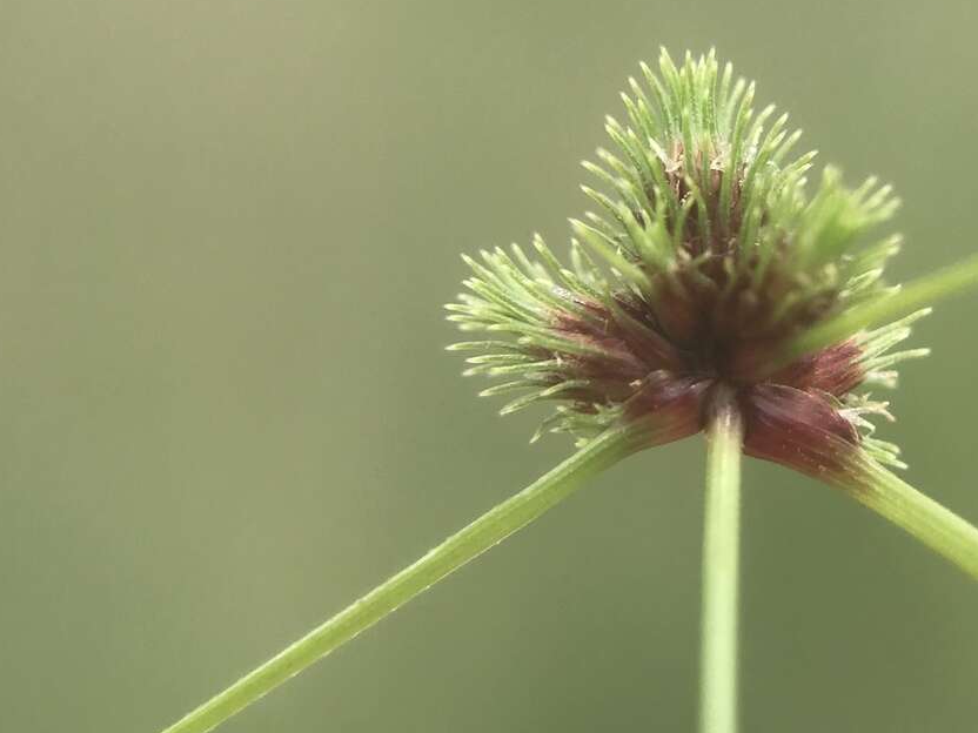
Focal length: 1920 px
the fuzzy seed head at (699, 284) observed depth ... 47 mm
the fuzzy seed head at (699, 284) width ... 9 mm
